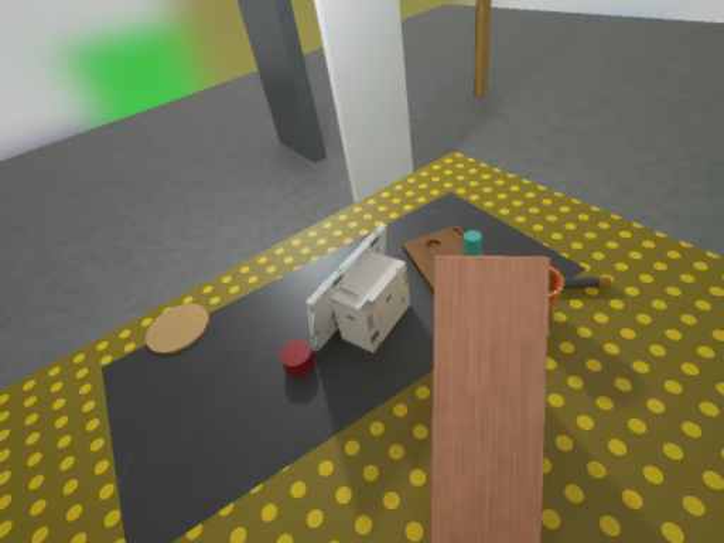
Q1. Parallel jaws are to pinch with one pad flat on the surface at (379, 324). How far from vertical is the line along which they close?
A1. 90 deg

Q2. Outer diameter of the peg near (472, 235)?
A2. 2 centimetres

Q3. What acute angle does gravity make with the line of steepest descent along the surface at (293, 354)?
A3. 90 deg

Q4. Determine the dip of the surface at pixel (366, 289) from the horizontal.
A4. 0 deg

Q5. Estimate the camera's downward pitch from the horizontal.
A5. 41 deg

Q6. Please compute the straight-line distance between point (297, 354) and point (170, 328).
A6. 21 centimetres

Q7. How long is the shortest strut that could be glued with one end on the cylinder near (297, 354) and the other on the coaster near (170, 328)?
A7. 14 centimetres

